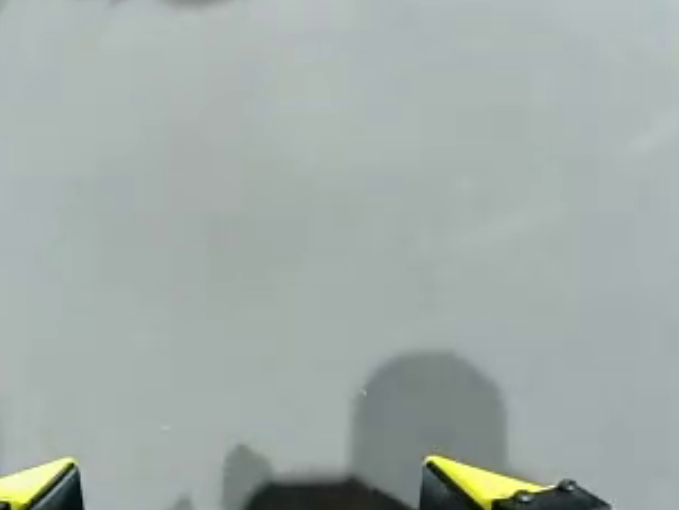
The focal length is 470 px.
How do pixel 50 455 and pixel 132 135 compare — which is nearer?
pixel 50 455

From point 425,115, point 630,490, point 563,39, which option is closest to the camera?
point 630,490

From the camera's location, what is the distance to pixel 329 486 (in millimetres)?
198

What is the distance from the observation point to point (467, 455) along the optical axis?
203 mm

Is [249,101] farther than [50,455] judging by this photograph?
Yes

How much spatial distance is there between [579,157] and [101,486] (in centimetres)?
33.8

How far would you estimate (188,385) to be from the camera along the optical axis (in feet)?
0.723

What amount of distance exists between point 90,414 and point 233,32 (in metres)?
0.294

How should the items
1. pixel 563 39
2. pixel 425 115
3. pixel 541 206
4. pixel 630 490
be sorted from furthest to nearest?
pixel 563 39, pixel 425 115, pixel 541 206, pixel 630 490

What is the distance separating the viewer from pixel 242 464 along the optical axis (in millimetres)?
203

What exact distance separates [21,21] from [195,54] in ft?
0.885

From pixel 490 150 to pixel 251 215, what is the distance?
0.150 m

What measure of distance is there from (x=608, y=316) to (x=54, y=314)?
1.037 feet

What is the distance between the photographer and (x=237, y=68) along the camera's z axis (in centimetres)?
31.8

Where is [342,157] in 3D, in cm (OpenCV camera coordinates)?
(0.3, -5.7, 27.7)

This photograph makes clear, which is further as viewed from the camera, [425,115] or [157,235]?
[425,115]

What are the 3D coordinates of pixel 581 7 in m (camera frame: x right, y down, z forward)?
(0.232, -0.225, 0.350)

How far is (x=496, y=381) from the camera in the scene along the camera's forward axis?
0.218m

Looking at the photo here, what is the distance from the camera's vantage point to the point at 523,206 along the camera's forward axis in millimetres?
259

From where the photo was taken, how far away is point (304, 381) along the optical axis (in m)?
0.221

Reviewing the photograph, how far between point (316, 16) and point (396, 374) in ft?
0.901

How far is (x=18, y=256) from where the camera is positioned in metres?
0.258

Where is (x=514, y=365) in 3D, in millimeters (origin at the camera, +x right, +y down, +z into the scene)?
(89, 52, 221)
